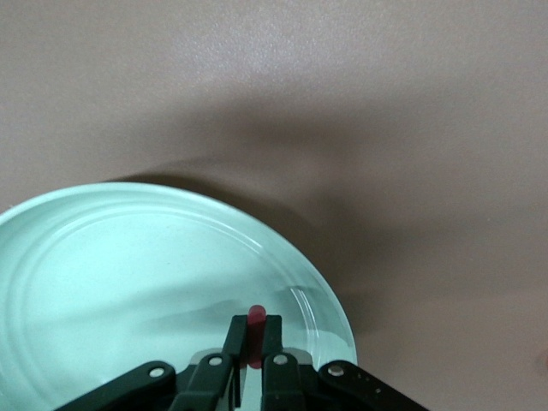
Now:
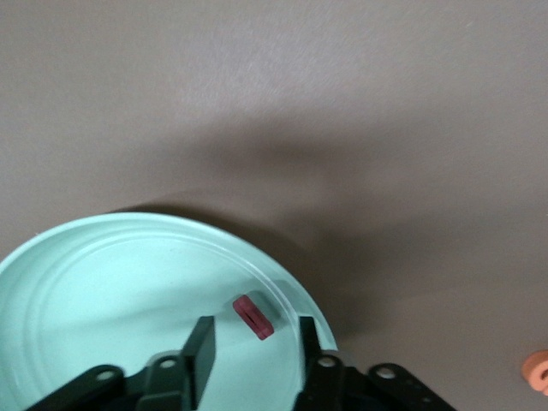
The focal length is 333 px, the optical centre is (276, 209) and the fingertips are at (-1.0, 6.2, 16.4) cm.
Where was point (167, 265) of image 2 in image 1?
[164, 244]
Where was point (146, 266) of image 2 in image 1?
[141, 245]
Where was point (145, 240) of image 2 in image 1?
[139, 214]
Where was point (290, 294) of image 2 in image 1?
[302, 278]
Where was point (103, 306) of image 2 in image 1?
[94, 291]
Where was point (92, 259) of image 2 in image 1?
[78, 236]
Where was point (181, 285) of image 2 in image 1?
[180, 267]
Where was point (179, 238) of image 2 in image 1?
[177, 213]
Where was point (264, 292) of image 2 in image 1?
[273, 275]
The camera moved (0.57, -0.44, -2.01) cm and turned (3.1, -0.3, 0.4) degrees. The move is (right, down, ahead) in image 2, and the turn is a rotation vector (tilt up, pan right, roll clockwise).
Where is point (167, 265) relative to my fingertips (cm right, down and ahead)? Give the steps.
In image 1: (164, 244)
Lens distortion: small
Without the rotation = (164, 244) rotated by (-3.1, 0.3, -0.4) degrees = (165, 263)
Parallax in x = 165 - 167 = -2 px, too small to triangulate
Depth ≈ 17.4 cm
Right of the camera = (x - centre x) · depth / focal length = (167 - 276) · 17.4 / 333 = -5.7 cm
Down from the camera = (y - centre y) · depth / focal length = (265 - 209) · 17.4 / 333 = 2.9 cm
From the fingertips = (right, down, depth) - fingertips = (-5.7, 2.9, 17.4) - (-1.0, 6.2, 16.4) = (-4.7, -3.3, 1.0) cm
Between the fingers? no
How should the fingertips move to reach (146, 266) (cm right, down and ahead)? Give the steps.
In image 1: (141, 245)
Lens distortion: small
Without the rotation = (141, 245) rotated by (-3.1, 0.3, -0.4) degrees = (142, 264)
Parallax in x = 142 - 146 = -4 px, too small to triangulate
Depth ≈ 17.4 cm
Right of the camera = (x - centre x) · depth / focal length = (146 - 276) · 17.4 / 333 = -6.8 cm
Down from the camera = (y - centre y) · depth / focal length = (266 - 209) · 17.4 / 333 = 3.0 cm
From the fingertips = (right, down, depth) - fingertips = (-6.8, 3.0, 17.4) - (-1.0, 6.2, 16.4) = (-5.8, -3.2, 1.0) cm
Between the fingers? no
